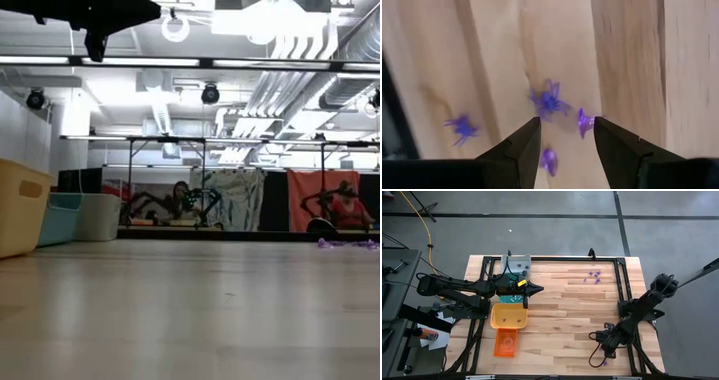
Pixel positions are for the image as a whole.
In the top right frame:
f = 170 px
Operator: Depth to the point at column 629, row 69, please. I need it in mm. Don't use digits.
Robot: one hundred seventeen millimetres
Operator: Report the depth value at the point at column 702, row 139. I need it in mm. Don't use digits.
Robot: one hundred nineteen millimetres
Operator: Is the point at column 699, row 73 or the point at column 523, row 132 the nearer one?
Robot: the point at column 523, row 132
Operator: How far is the point at column 458, row 83 from where the picture was taken? I need it in mm. Don't use digits.
Robot: one hundred forty-five millimetres
